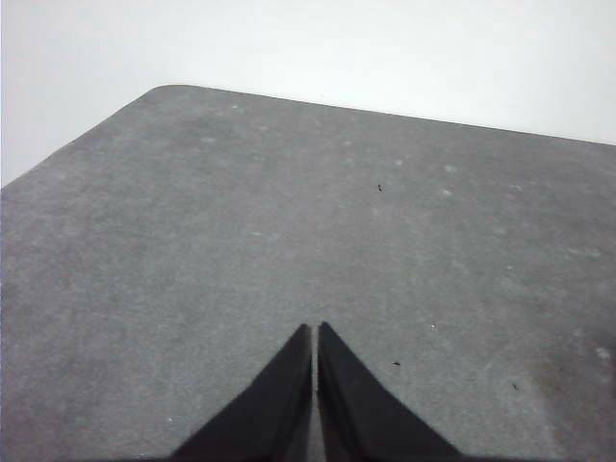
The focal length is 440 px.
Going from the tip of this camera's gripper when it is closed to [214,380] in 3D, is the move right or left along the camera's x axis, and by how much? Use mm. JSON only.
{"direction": "left", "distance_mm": 59}

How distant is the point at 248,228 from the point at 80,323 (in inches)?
6.17

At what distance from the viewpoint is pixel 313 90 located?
28.37 inches

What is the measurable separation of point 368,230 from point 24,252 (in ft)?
0.918

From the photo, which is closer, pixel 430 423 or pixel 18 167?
pixel 430 423

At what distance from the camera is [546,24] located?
0.654 meters

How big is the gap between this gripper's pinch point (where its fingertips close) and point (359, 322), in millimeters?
187

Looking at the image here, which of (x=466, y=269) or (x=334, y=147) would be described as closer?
(x=466, y=269)

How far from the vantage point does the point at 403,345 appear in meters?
0.291

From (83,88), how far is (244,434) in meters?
0.800

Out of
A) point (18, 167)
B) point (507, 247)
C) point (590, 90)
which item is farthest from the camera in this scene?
point (18, 167)

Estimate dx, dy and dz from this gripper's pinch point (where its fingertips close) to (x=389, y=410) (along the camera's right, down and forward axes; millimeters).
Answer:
(12, 2, -45)

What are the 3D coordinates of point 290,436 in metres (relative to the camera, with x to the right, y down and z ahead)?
(-0.005, 0.040, 0.085)

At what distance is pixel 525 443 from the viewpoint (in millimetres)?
240

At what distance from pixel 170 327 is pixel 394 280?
172 millimetres

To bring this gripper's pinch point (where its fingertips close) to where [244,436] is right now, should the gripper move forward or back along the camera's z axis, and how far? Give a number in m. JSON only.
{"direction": "back", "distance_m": 0.051}

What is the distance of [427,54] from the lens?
68.3 centimetres

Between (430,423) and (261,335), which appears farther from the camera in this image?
(261,335)

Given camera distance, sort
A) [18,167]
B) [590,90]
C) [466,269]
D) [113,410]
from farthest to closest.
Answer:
1. [18,167]
2. [590,90]
3. [466,269]
4. [113,410]

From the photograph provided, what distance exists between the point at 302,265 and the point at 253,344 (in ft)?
0.303

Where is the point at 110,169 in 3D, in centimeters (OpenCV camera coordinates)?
(-21.2, -6.4, 45.4)

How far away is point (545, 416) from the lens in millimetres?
256

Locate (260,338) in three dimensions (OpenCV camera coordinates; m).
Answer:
(-0.035, 0.069, 0.282)

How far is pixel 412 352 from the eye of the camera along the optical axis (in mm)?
286

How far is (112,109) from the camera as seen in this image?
74.6cm

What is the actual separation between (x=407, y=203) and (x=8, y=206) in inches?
14.71

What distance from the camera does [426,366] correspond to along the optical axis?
0.278m
